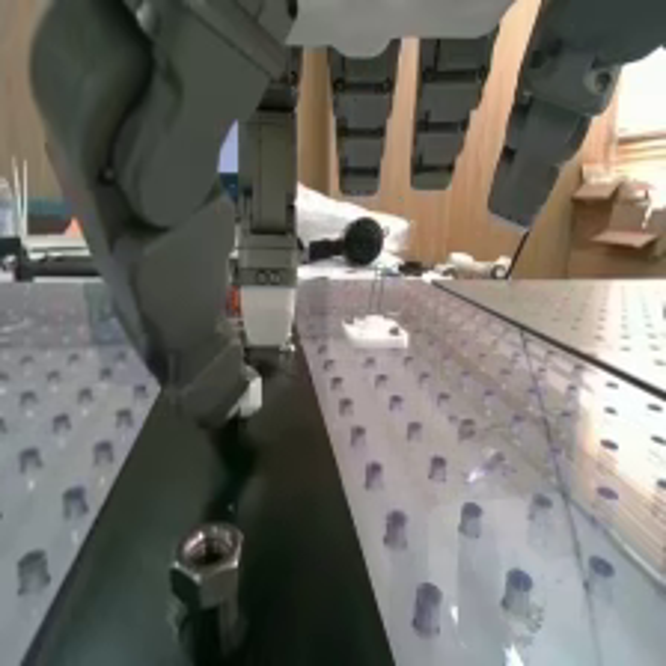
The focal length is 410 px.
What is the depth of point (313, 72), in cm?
260.4
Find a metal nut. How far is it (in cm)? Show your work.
Position in the image: (203, 569)
Edges: (173, 566), (239, 566)
Span in pixels = 239 − 173 = 66 px
Real span ≈ 1.2 cm
Distance = focal length × real span ÷ span in pixels = 410 × 1.2 ÷ 66 = 7.5 cm
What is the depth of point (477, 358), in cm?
25.8
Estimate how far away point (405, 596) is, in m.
0.10
